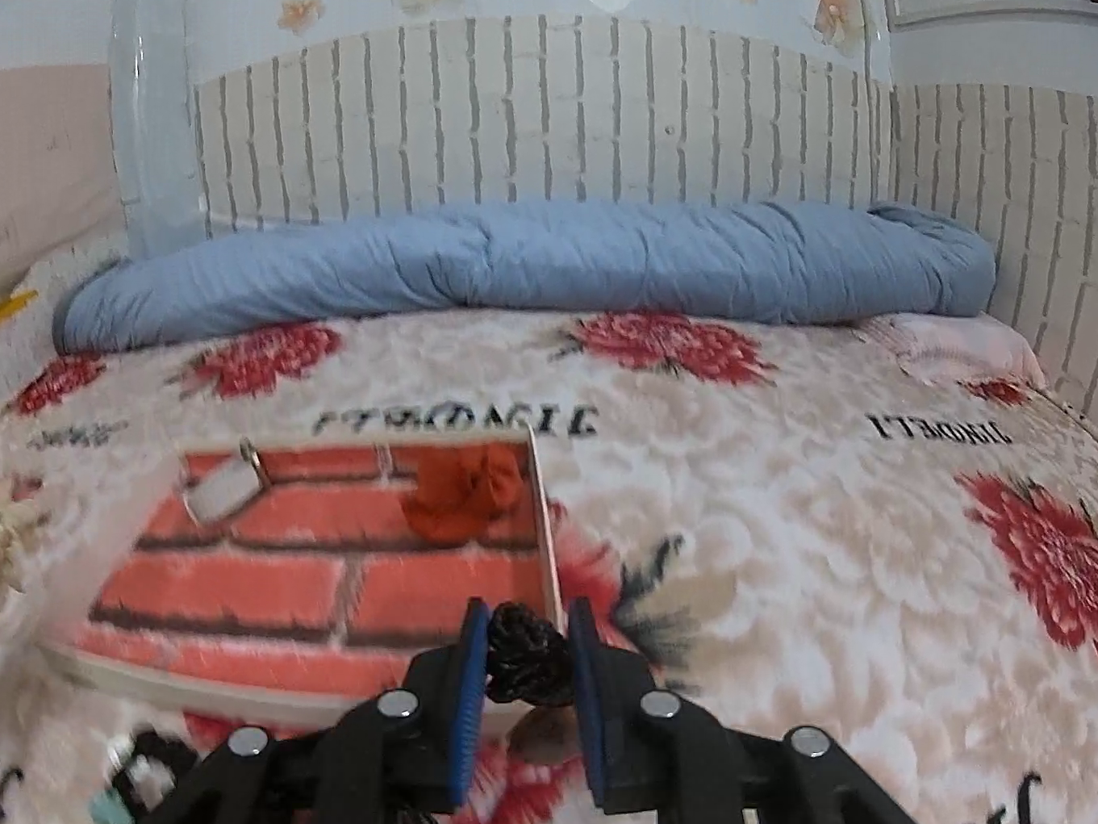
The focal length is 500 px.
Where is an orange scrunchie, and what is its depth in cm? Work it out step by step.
Pixel: (468, 487)
Opposite edges: (403, 502), (522, 489)
Size in the image = √((522 - 403)² + (502 - 489)²) = 120 px
True size ≈ 7.7 cm
Depth = focal length × true size / size in the image = 500 × 7.7 / 120 = 32.1 cm
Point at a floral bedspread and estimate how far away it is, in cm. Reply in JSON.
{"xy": [934, 575], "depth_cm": 26.7}
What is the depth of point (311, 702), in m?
0.187
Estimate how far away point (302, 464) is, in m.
0.389
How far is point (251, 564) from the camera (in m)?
0.297
